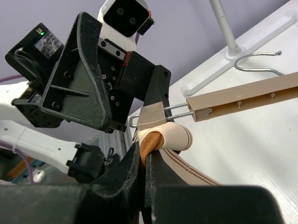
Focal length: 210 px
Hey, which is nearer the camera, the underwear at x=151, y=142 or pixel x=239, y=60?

The underwear at x=151, y=142 sits closer.

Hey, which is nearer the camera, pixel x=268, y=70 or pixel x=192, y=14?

Pixel x=268, y=70 sits closer.

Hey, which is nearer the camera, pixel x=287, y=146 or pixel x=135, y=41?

Pixel x=135, y=41 sits closer.

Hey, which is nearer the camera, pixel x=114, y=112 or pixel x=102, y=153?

Pixel x=114, y=112 sits closer.

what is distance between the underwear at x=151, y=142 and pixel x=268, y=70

Close to 0.511 m.

